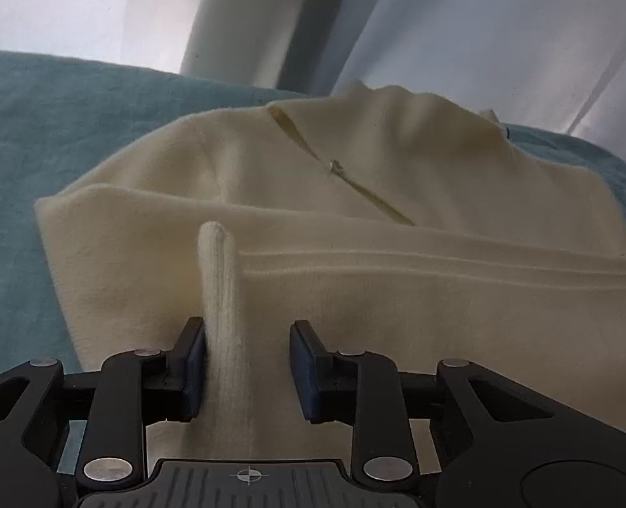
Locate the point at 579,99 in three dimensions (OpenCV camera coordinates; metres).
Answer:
(0.331, -0.177, 0.489)

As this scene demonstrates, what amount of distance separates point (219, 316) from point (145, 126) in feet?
0.484

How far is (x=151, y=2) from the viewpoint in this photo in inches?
11.10

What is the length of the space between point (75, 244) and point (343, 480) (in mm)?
136

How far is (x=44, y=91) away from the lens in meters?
0.228

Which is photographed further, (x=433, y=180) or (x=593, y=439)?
(x=433, y=180)

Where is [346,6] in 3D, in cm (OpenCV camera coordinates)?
(3.2, -19.6, 34.1)

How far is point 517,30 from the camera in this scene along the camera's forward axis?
1.304 ft

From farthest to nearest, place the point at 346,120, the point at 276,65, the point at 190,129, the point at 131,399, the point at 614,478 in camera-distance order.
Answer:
the point at 276,65 > the point at 346,120 > the point at 190,129 > the point at 131,399 > the point at 614,478

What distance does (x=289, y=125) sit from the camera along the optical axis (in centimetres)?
27.2

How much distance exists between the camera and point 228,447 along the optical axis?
123mm

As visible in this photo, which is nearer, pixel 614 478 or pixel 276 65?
pixel 614 478

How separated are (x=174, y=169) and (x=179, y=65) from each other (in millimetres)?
151

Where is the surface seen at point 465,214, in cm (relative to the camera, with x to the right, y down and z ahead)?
(9.5, -2.3, 28.3)

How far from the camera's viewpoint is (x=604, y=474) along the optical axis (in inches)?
2.30

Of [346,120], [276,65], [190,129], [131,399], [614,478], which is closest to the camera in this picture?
[614,478]

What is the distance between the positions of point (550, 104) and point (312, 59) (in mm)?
307

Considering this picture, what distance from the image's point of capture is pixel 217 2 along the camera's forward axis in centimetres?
28.7

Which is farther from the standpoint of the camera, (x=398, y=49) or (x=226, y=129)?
(x=398, y=49)

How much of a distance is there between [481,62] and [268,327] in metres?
0.392

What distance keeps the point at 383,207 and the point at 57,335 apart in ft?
0.583

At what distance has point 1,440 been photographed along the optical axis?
0.191 feet

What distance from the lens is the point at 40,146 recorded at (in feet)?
0.677
